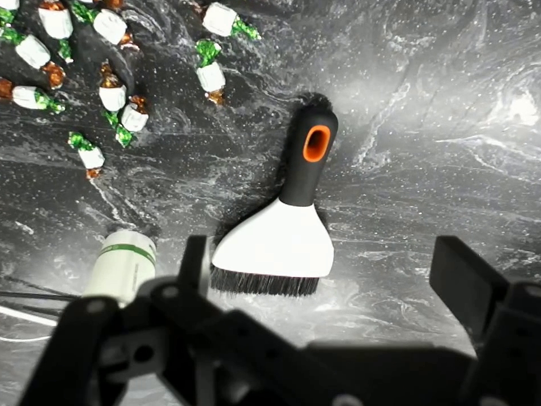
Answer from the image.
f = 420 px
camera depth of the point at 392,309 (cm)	65.3
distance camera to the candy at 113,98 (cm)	34.3
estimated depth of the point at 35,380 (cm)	8.0
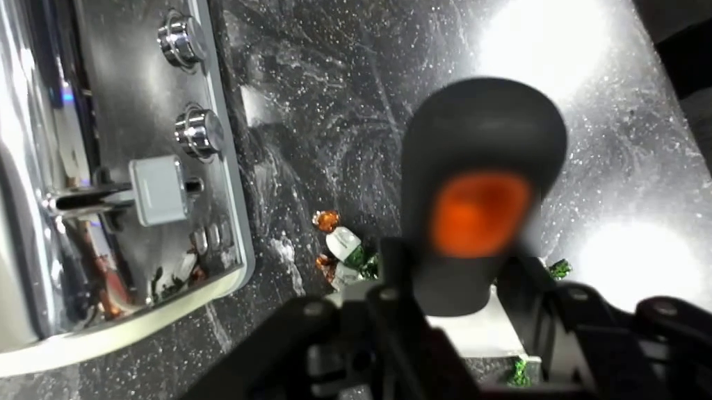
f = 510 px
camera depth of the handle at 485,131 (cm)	11.2
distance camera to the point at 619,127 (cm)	33.9
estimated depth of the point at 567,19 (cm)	33.9
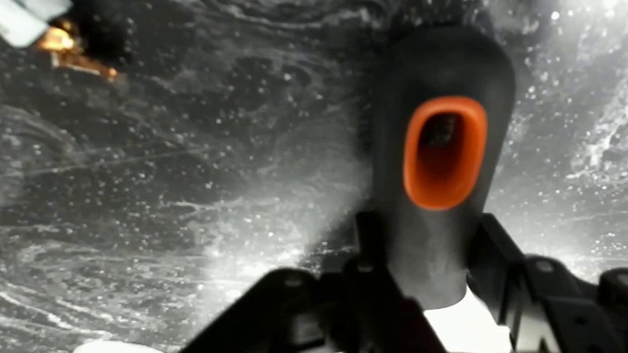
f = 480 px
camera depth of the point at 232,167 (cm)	17.2
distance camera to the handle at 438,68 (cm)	11.2
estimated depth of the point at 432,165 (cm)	13.3
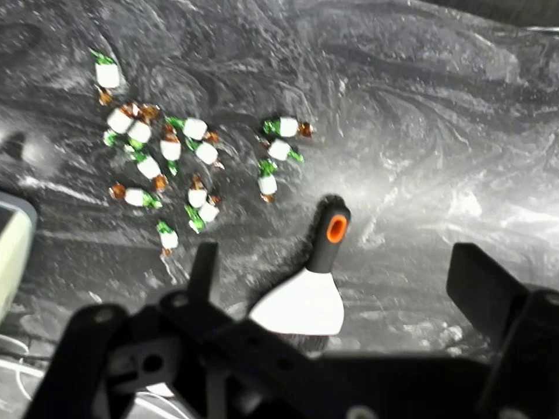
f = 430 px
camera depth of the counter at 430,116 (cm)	51.3
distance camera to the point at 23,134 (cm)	44.5
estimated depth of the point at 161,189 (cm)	51.3
